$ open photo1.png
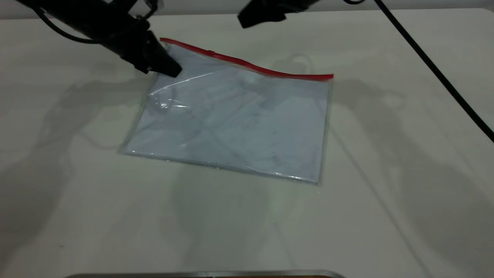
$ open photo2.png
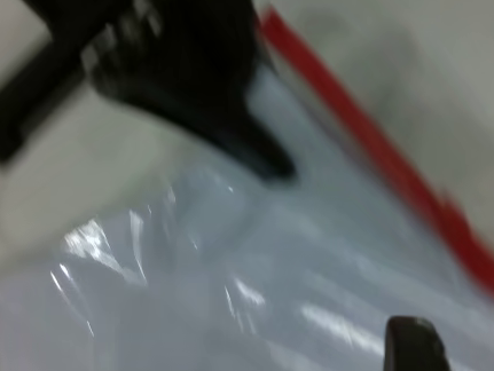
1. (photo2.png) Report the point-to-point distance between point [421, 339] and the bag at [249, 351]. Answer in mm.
approx. 184 millimetres
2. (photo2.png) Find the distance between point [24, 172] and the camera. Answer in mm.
approx. 370 millimetres
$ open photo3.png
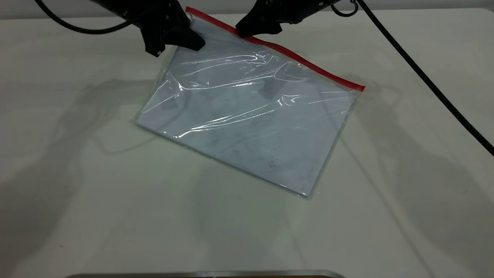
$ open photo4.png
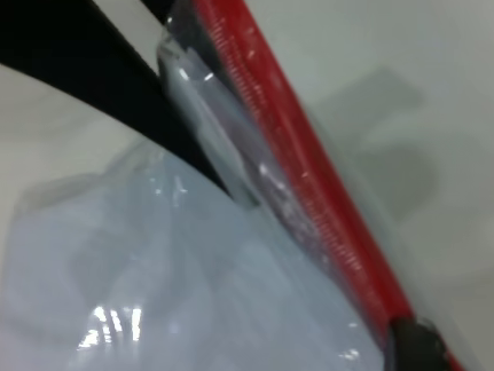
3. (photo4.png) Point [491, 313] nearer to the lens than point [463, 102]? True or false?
true
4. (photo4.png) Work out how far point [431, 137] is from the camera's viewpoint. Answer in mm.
approx. 279 millimetres
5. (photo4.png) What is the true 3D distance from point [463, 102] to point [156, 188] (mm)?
approx. 134 millimetres
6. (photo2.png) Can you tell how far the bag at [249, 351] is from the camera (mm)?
approx. 289 millimetres
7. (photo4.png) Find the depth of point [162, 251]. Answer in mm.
approx. 288 millimetres
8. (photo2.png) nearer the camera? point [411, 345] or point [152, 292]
point [411, 345]
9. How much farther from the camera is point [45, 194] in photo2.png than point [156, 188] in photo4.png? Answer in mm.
55 millimetres
